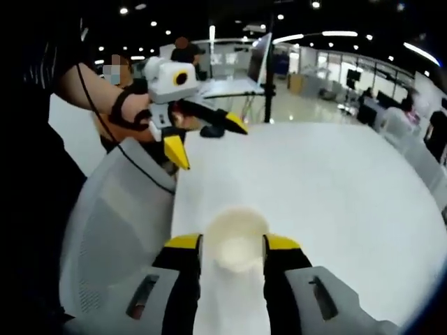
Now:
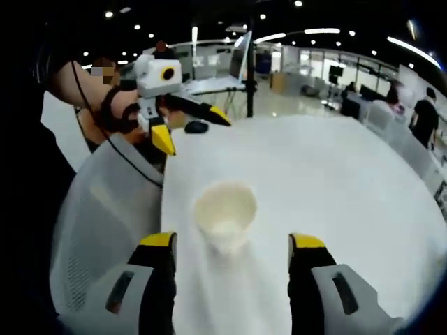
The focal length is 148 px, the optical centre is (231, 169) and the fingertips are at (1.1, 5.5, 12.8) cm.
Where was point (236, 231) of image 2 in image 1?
[246, 255]
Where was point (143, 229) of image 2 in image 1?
[153, 237]
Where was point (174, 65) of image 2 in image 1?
[187, 69]
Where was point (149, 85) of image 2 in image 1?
[161, 91]
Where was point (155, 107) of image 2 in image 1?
[167, 115]
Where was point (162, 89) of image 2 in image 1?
[175, 95]
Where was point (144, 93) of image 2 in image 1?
[156, 98]
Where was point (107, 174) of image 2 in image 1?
[119, 183]
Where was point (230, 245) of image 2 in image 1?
[240, 269]
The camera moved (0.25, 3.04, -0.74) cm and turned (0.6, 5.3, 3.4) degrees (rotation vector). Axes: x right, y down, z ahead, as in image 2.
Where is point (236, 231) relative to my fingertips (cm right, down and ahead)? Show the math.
In image 1: (246, 255)
Lens distortion: too large to triangulate
Depth ≈ 13.4 cm
Right of the camera ≈ 0.5 cm
Down from the camera ≈ 6.0 cm
Offset = (right, down, depth) − fingertips = (0.5, 6.0, 13.4) − (1.1, 5.5, 12.8) = (-0.6, 0.5, 0.6) cm
Between the fingers? maybe
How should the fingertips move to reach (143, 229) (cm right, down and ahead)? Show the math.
In image 1: (153, 237)
Lens distortion: too large to triangulate
Depth ≈ 23.5 cm
Right of the camera ≈ -17.1 cm
Down from the camera ≈ 11.6 cm
Offset = (right, down, depth) − fingertips = (-17.1, 11.6, 23.5) − (1.1, 5.5, 12.8) = (-18.2, 6.1, 10.7) cm
Between the fingers? no
